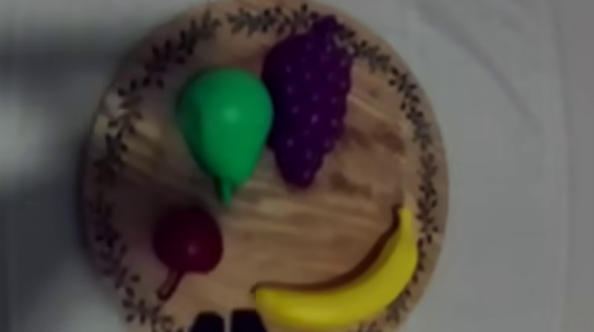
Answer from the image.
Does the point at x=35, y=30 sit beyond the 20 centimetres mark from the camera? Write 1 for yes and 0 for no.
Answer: 1
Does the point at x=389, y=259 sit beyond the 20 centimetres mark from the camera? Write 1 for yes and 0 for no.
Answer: 1
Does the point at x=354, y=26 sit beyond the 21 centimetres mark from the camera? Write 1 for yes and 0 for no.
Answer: 1
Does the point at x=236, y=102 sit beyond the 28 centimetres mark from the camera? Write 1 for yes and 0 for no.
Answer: 1
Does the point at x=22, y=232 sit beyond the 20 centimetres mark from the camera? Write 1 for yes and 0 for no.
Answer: 1
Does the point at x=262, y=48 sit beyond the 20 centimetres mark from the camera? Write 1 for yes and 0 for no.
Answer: 1
